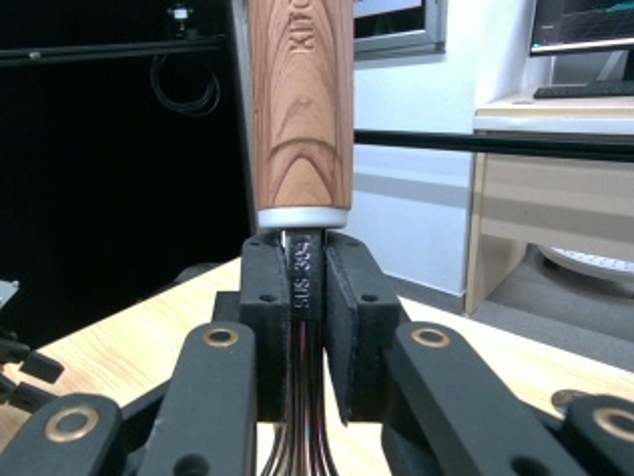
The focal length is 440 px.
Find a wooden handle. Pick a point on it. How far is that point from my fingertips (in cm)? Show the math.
Where the fingertips would meet: at (298, 274), depth ≈ 11.2 cm
Wooden handle: at (301, 29), depth ≈ 9.6 cm
Forward = object depth − fingertip depth = 9.6 − 11.2 = -1.6 cm
Right of the fingertips ≈ 0.0 cm
Down from the fingertips ≈ -5.5 cm
Distance = √(forward² + right² + down²) = √((-1.6)² + 0.0² + (-5.5)²) = 5.7 cm
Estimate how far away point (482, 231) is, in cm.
146.0
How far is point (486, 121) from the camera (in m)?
1.301
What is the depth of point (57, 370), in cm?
47.2
